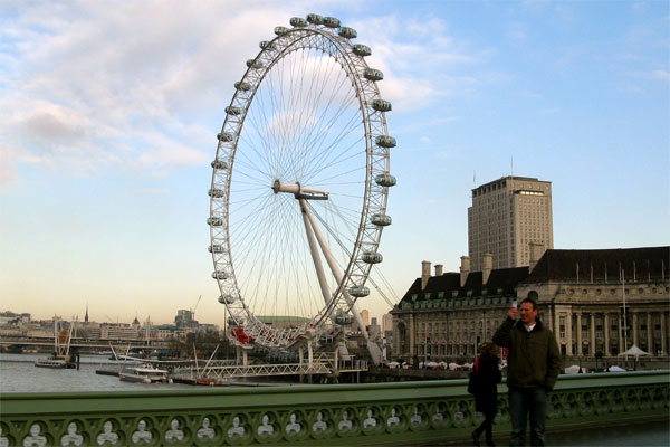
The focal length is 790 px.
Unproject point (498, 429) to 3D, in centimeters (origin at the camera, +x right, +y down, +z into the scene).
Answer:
(271, 342, 1309)

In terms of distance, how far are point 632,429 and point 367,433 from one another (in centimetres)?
536

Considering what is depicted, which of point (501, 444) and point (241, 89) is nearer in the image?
point (501, 444)

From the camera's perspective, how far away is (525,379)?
32.4ft

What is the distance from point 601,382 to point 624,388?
818mm

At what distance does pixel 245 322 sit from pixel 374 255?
2390 centimetres

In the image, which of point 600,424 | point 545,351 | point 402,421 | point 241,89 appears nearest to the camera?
point 545,351

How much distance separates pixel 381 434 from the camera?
1175cm

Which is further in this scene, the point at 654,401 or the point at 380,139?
the point at 380,139

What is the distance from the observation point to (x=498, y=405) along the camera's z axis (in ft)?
43.8

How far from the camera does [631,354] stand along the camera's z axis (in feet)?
234

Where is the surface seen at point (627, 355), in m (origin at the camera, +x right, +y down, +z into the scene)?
(27.87, 12.63, 75.31)

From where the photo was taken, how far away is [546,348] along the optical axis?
9.93 m

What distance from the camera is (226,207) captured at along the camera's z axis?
71.8 meters

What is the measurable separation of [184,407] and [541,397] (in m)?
4.58

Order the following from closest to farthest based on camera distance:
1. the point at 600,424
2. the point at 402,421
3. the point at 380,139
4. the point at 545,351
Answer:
the point at 545,351 → the point at 402,421 → the point at 600,424 → the point at 380,139

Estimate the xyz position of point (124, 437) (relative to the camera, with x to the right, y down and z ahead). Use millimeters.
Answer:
(-2653, 2695, 9945)

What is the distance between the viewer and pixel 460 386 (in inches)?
508

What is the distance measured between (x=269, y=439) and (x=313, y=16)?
49477 millimetres

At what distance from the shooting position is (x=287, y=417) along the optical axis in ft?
36.4

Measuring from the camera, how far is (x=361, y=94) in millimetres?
55188

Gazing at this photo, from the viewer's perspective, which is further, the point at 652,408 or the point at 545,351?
the point at 652,408

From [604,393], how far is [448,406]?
4054 mm
